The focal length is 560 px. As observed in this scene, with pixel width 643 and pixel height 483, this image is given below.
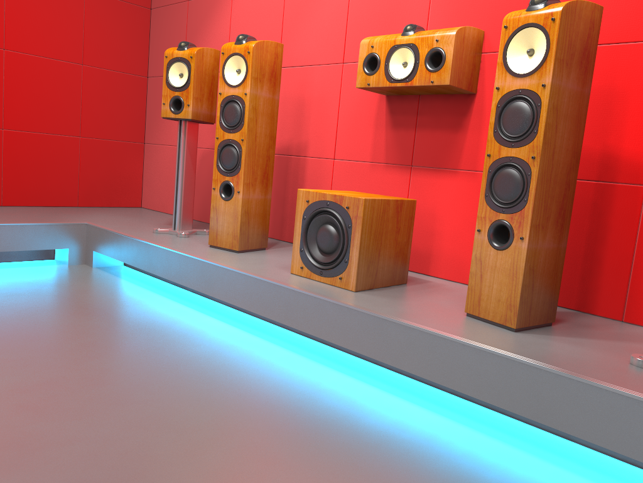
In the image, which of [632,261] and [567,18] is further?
[632,261]

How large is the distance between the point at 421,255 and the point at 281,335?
781 millimetres

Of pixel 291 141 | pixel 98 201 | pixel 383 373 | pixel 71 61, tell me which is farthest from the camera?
pixel 98 201

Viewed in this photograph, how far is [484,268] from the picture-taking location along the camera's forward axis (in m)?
1.85

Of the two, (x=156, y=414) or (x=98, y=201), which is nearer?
(x=156, y=414)

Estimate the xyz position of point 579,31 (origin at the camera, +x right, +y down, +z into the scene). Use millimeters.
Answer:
(790, -642, 1702)

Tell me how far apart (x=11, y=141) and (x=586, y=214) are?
3.45 m

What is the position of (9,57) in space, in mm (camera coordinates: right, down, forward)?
(-1998, -1175, 3562)

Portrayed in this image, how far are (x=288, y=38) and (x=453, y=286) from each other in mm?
1741

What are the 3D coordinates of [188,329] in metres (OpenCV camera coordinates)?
(-0.55, 0.36, 2.29)

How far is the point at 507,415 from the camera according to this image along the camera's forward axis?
1739mm

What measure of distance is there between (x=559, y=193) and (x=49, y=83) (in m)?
3.39

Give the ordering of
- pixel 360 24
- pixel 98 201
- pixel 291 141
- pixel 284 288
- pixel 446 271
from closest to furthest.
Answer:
pixel 284 288
pixel 446 271
pixel 360 24
pixel 291 141
pixel 98 201

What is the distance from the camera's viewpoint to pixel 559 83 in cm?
168

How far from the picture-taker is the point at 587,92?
70.2 inches

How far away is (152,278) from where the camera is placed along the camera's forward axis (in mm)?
3130

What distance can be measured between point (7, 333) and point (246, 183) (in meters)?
1.20

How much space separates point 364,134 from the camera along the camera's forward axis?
9.31 feet

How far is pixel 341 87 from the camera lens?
293 cm

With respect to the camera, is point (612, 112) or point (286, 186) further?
point (286, 186)

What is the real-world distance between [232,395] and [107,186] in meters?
2.95

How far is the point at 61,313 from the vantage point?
234 cm

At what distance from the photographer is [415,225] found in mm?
2650
